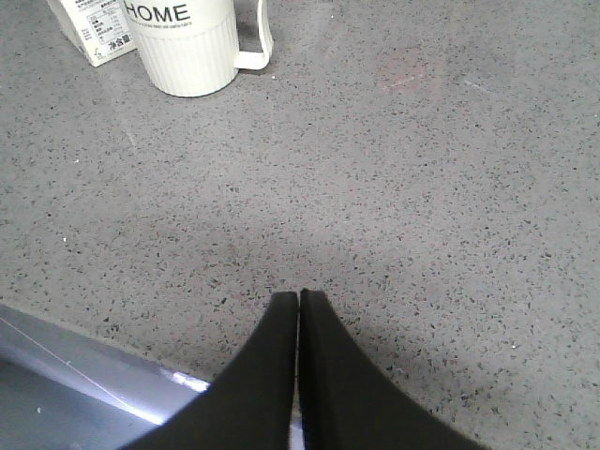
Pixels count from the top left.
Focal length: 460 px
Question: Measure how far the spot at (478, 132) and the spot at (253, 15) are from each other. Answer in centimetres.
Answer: The distance is about 23.5cm.

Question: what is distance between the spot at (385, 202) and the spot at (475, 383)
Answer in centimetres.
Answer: Somewhere around 11.9cm.

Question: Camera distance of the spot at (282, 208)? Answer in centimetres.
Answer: The spot at (282, 208) sits about 30.3cm away.

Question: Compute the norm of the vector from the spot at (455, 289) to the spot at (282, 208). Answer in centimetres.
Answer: Looks like 11.6cm.

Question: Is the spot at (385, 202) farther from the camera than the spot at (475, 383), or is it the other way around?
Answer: The more distant is the spot at (385, 202).

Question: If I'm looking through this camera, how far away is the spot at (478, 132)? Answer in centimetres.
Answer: It's roughly 33.4cm from the lens.

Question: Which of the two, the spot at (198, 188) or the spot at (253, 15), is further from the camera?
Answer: I'd go with the spot at (253, 15).

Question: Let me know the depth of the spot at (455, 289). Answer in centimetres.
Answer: Depth: 26.5cm.

